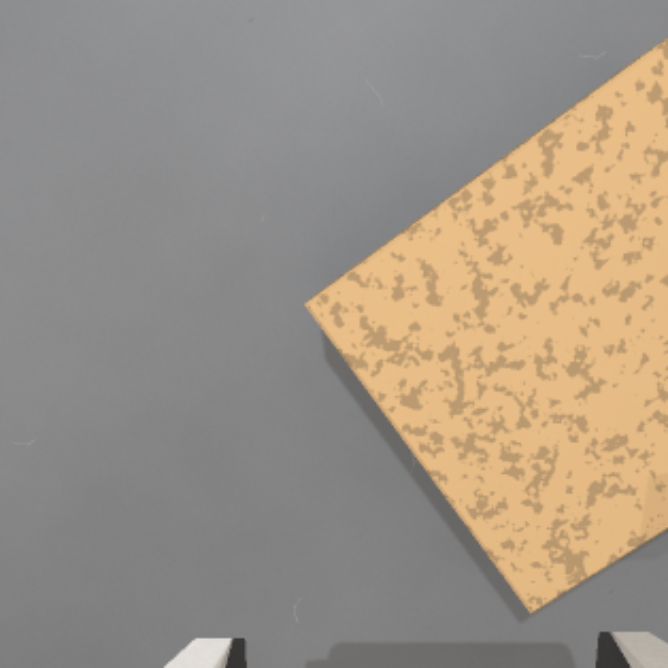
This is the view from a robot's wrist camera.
In camera coordinates, the box at (x=600, y=328) has a depth of 0.16 m.
In the comparison between the surface at (x=149, y=113) and the surface at (x=658, y=88), the closer to the camera is the surface at (x=658, y=88).
The surface at (x=615, y=3) appears at a camera distance of 0.18 m.
The surface at (x=573, y=132) appears at a camera distance of 0.15 m.
From the lens, the surface at (x=628, y=107) is about 0.15 m away.
The z-distance from the camera to the surface at (x=494, y=275) is 0.16 m.
Seen from the camera, the surface at (x=473, y=375) lies at a depth of 0.16 m.
